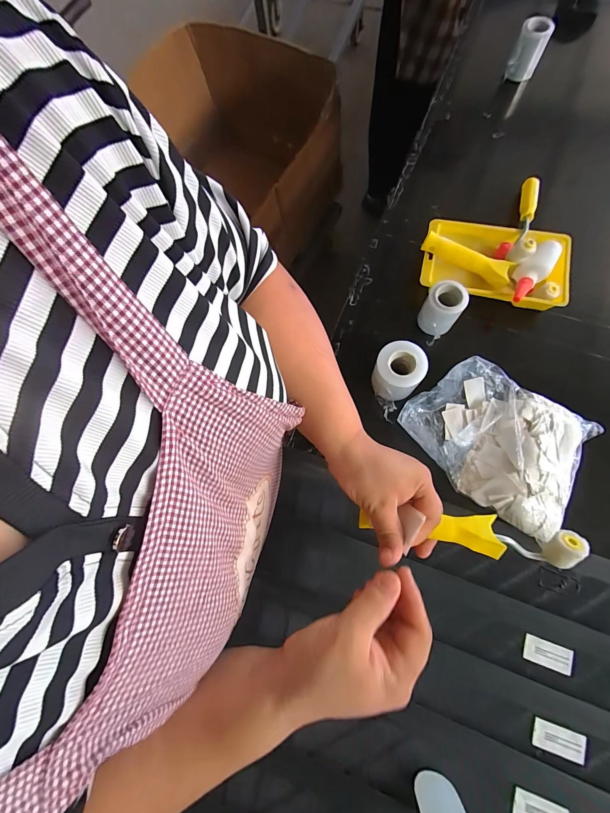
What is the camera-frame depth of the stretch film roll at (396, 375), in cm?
43.8
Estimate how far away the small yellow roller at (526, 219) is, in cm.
48.0
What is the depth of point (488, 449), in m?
0.40
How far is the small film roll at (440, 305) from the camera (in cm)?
45.6
